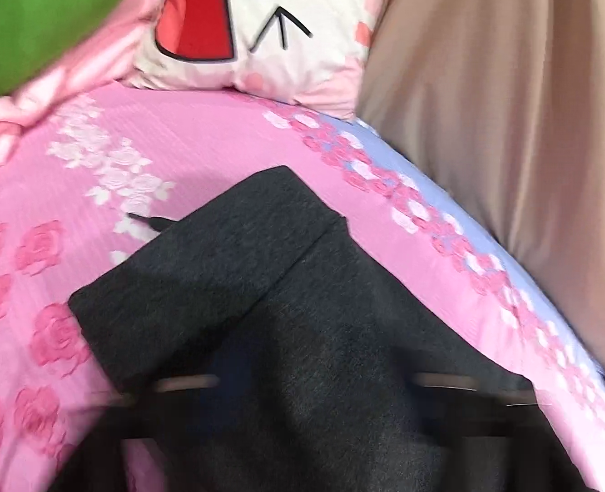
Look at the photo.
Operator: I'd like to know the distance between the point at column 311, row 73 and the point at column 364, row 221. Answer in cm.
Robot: 23.5 cm
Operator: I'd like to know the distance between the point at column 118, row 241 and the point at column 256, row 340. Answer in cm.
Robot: 10.7 cm
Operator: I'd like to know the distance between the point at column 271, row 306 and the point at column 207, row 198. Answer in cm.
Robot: 11.2 cm
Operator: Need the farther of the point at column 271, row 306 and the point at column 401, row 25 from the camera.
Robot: The point at column 401, row 25
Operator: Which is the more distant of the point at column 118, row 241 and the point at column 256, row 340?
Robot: The point at column 118, row 241
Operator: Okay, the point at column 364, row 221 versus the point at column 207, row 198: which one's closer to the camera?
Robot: The point at column 207, row 198
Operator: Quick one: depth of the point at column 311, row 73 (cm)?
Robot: 34.1 cm
